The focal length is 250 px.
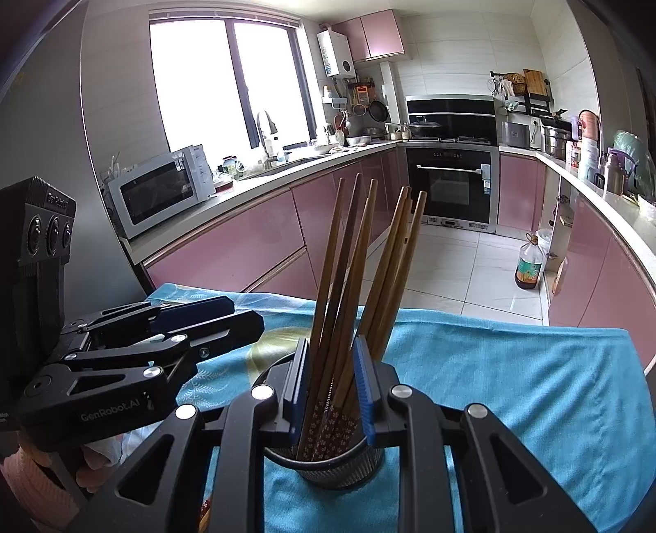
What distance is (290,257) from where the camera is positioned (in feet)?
3.83

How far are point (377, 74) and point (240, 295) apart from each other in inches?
109.68

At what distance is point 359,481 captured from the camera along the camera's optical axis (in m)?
0.16

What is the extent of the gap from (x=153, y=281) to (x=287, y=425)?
801 mm

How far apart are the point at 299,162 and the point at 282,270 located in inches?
32.51

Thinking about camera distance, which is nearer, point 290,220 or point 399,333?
point 399,333

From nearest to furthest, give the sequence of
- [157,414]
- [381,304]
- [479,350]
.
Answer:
[157,414] < [381,304] < [479,350]

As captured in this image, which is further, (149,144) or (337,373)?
(149,144)

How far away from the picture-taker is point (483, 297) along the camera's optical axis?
1.29 m

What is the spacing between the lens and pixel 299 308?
0.35m

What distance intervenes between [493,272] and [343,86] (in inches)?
85.36

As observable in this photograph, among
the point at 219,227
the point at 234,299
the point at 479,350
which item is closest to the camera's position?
the point at 479,350

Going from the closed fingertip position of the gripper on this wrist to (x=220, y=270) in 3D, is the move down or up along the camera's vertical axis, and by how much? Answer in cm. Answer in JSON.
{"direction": "up", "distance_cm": 8.5}

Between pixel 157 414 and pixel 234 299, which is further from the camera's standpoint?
pixel 234 299

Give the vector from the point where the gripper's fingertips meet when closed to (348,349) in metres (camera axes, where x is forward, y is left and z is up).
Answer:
(0.029, -0.011, -0.006)

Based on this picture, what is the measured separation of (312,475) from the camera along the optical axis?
141 mm

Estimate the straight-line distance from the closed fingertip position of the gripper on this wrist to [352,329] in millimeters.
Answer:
33

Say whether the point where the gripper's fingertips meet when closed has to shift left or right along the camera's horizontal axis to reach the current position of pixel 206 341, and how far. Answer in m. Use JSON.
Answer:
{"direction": "left", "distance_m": 0.059}

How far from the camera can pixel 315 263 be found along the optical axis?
133.5 centimetres

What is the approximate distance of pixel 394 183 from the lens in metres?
2.02

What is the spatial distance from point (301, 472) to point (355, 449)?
0.289 feet

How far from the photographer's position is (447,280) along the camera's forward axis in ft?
4.87

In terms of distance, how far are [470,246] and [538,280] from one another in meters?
0.64

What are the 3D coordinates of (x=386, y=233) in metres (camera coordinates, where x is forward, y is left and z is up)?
(2.048, -0.469, 0.420)

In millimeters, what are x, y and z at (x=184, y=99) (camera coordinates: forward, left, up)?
(1030, 884, 1122)

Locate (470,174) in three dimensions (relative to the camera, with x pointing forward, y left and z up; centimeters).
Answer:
(168.9, -114.5, 89.3)

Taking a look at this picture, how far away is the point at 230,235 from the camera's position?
869 mm
